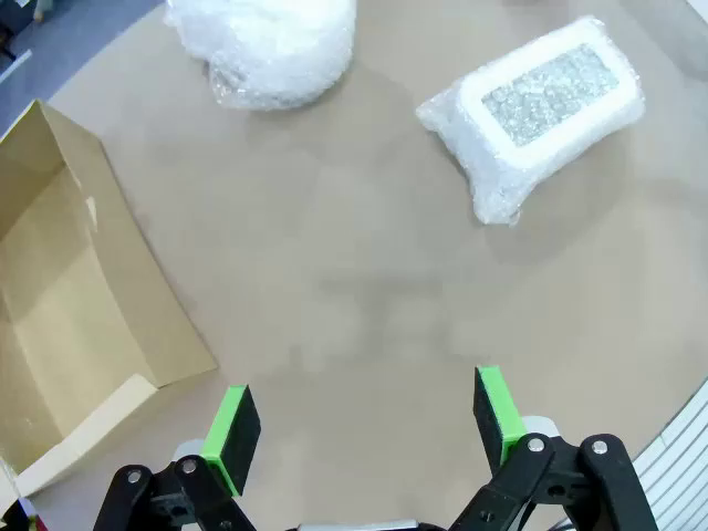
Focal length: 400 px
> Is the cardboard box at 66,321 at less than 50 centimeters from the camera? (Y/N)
Y.
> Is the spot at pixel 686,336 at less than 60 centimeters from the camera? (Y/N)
Y.
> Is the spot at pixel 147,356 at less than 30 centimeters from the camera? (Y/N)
Y.
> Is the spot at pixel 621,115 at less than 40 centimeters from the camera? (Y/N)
Y.
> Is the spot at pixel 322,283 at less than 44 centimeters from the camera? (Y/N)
Y.
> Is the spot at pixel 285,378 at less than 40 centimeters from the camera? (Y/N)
Y.
